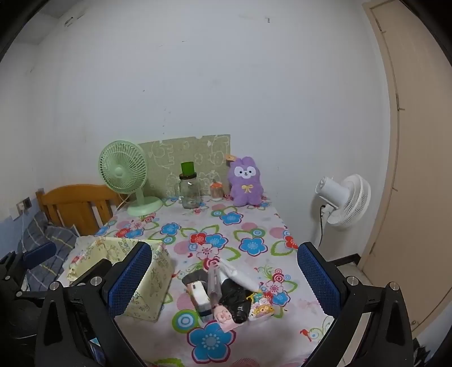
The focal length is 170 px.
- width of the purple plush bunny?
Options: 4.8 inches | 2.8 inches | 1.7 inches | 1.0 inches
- 4.8 inches
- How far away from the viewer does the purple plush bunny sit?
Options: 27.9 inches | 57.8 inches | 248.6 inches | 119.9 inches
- 27.9 inches
